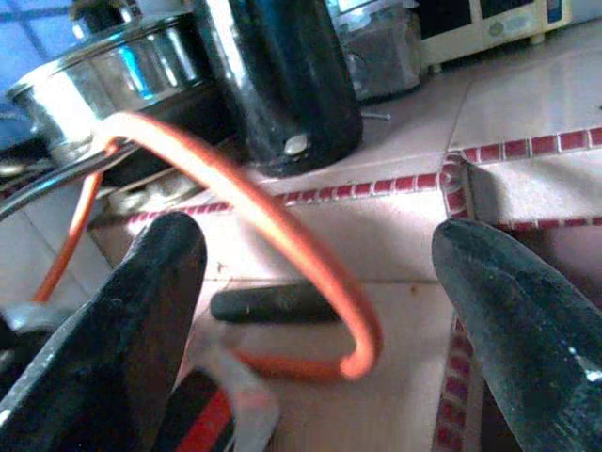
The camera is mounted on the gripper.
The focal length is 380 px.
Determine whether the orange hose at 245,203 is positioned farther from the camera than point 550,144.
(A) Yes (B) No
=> (B) No
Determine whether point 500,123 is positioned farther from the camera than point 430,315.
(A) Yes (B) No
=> (A) Yes
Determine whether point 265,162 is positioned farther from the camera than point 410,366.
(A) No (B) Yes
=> (B) Yes
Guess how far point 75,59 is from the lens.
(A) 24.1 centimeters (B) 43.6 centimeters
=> (B) 43.6 centimeters
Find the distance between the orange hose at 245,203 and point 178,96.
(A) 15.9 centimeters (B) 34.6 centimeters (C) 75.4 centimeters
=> (B) 34.6 centimeters
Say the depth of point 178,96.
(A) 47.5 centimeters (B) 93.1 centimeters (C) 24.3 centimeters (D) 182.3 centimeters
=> (A) 47.5 centimeters
